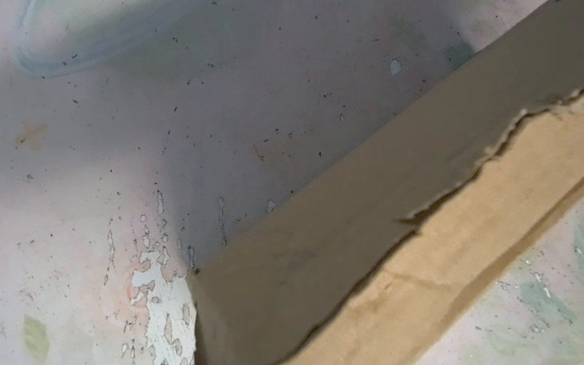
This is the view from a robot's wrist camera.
Q: For this image, determine the depth of the surface at (x=48, y=352). In inches, please.
A: about 10.3 in
Q: Of the surface at (x=171, y=216) and the surface at (x=463, y=343), which one is farther from the camera?
A: the surface at (x=463, y=343)
Q: Measure how far the surface at (x=463, y=343) and the surface at (x=312, y=153) are from each other. In inches, please.
A: about 6.8 in
Q: Please give distance of the surface at (x=171, y=216) from the surface at (x=58, y=125). In inches, please.
A: about 4.2 in
Q: Say how far the surface at (x=48, y=352) is from the surface at (x=51, y=191). In inches, please.
A: about 4.1 in
Q: Does the gap between the lens and the surface at (x=312, y=153) exceed 30 in? Write 1 for yes and 0 for no.
A: 0
